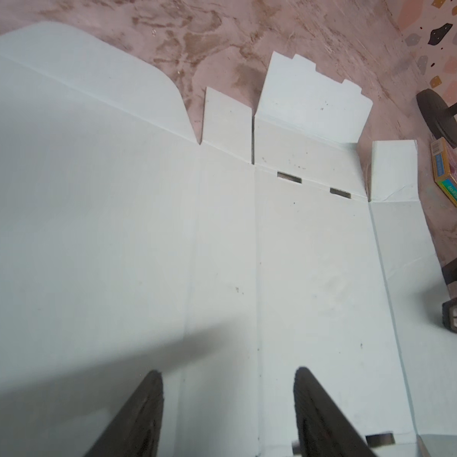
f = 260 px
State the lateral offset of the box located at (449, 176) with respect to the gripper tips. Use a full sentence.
With respect to the gripper tips, the lateral displacement of the box located at (449, 176) is 30.8 cm right.
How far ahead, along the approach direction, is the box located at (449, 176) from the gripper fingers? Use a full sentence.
Counting only the direction the gripper points, the box located at (449, 176) is ahead of the jaw tips by 28.6 cm.
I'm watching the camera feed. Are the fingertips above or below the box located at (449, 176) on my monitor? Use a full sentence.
In the image, the fingertips are below the box located at (449, 176).
